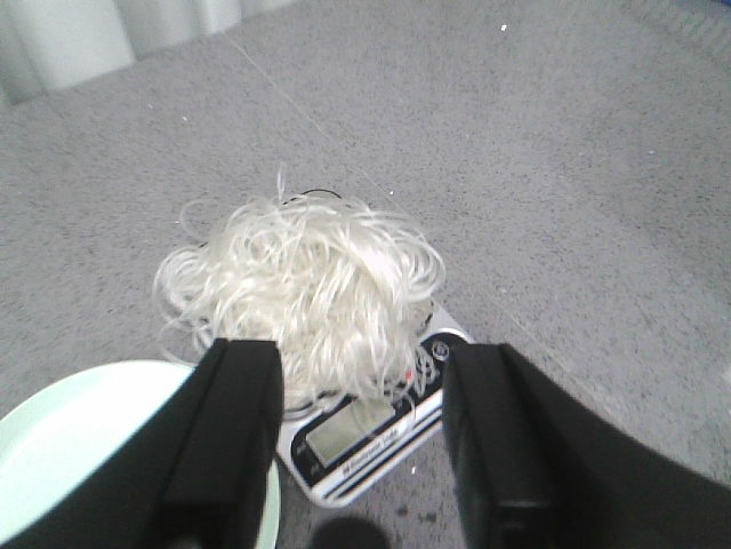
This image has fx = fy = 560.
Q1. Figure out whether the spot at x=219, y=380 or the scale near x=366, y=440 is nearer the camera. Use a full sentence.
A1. The nearer to the camera, of the scale near x=366, y=440 and the spot at x=219, y=380, is the spot at x=219, y=380.

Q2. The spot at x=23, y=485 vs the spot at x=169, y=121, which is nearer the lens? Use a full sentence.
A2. Of the spot at x=23, y=485 and the spot at x=169, y=121, the one in front from the camera's view is the spot at x=23, y=485.

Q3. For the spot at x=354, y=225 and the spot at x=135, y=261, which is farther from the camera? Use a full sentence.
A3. Between the spot at x=354, y=225 and the spot at x=135, y=261, the object deeper in the scene is the spot at x=135, y=261.

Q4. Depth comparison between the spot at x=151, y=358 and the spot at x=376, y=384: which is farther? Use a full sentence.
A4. From the camera's viewpoint, the farther of the spot at x=151, y=358 and the spot at x=376, y=384 is the spot at x=151, y=358.

